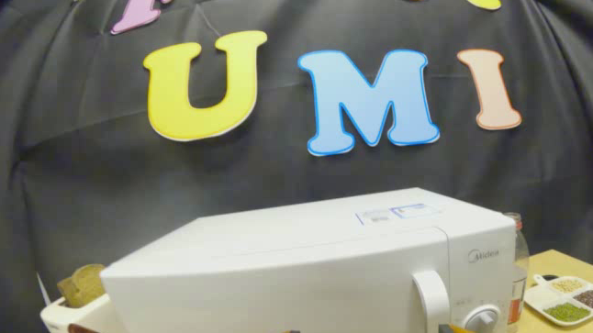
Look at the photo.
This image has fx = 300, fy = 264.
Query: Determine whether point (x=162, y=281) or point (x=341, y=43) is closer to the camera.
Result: Point (x=162, y=281).
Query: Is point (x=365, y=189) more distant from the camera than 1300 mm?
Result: No.
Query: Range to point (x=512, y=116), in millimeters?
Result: 711 mm.
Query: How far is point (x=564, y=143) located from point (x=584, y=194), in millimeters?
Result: 219 mm.
